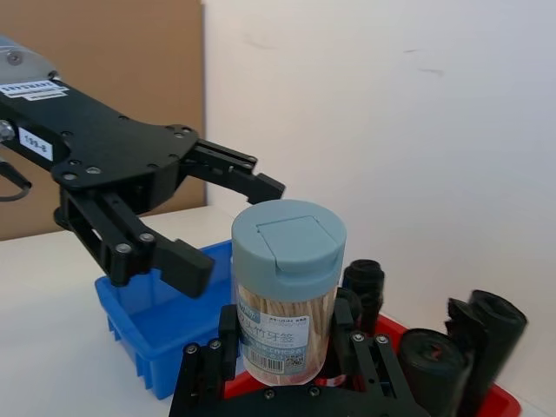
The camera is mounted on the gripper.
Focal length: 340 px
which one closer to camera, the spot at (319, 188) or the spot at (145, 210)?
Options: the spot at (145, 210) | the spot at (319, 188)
the spot at (145, 210)
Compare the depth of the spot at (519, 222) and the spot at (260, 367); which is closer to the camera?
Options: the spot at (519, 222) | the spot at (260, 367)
the spot at (260, 367)
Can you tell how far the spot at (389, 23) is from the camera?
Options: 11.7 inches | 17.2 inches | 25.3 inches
17.2 inches
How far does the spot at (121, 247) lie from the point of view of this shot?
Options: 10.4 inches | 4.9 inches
4.9 inches
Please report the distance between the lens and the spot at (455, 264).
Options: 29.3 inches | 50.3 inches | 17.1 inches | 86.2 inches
17.1 inches
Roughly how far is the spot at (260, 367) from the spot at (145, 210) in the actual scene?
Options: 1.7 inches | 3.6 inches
3.6 inches
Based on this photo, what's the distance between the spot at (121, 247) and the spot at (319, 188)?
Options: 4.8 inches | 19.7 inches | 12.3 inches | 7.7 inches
19.7 inches
